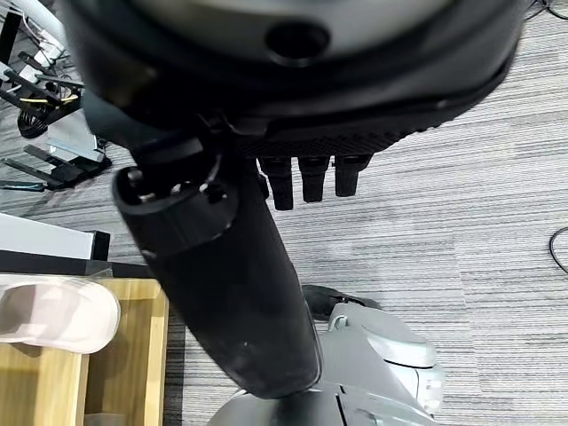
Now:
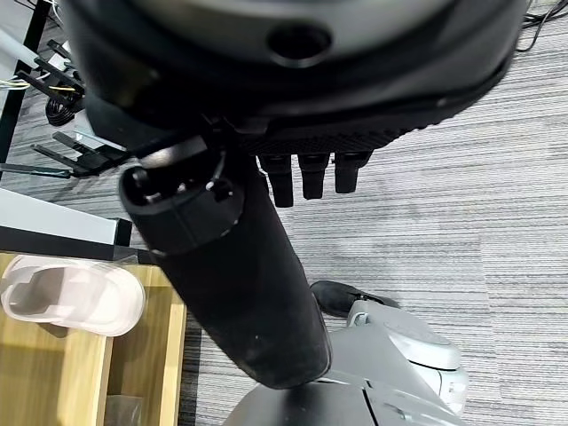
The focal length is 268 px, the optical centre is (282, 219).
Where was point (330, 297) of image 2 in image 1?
[312, 301]
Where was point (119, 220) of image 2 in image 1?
[96, 233]
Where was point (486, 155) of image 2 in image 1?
[456, 157]
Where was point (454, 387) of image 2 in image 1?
[431, 384]
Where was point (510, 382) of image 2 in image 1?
[489, 375]
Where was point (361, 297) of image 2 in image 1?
[343, 300]
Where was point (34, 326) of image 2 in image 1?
[6, 346]
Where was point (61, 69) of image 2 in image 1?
[33, 81]
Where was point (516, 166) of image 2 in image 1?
[485, 166]
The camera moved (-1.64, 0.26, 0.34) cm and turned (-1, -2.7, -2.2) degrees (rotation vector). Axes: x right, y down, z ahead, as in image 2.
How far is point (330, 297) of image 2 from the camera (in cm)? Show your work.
In image 1: (312, 301)
Lens distortion: small
Corrected for the turn = (312, 301) rotated by (1, 2.7, 2.2) degrees = (322, 298)
Shift in x = 322 − 330 = -8 px, too small to triangulate
Depth by eye ≈ 57.6 cm
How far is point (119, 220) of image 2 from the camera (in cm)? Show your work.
In image 1: (96, 233)
Lens distortion: small
Corrected for the turn = (96, 233) rotated by (1, 2.7, 2.2) degrees = (114, 221)
Shift in x = 114 − 119 = -5 px, too small to triangulate
Depth by eye ≈ 75.3 cm
